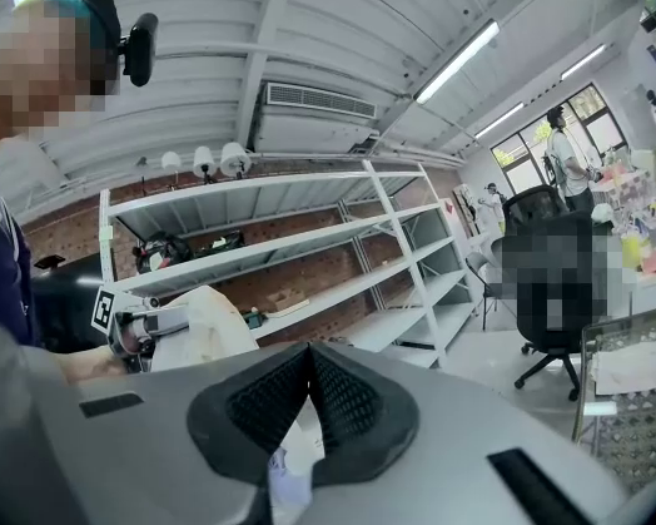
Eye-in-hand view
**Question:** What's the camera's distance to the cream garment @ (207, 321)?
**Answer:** 18 cm

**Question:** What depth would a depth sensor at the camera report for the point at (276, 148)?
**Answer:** 173 cm

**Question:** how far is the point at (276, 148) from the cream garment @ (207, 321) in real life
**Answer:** 203 cm

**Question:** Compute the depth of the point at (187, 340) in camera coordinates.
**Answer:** 19 cm

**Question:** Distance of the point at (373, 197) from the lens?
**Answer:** 236 cm

